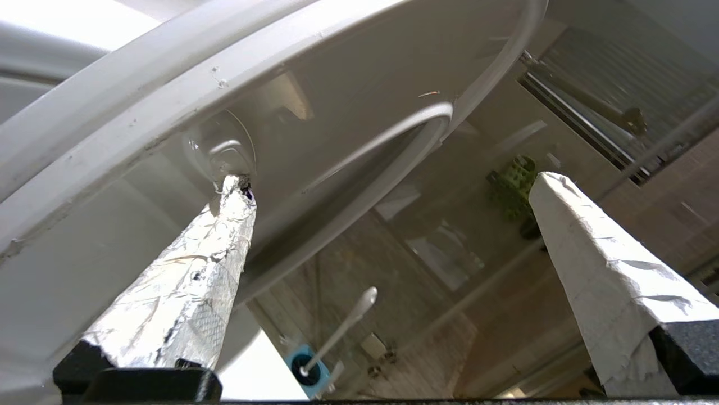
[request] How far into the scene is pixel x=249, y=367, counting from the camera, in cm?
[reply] 49.4 centimeters
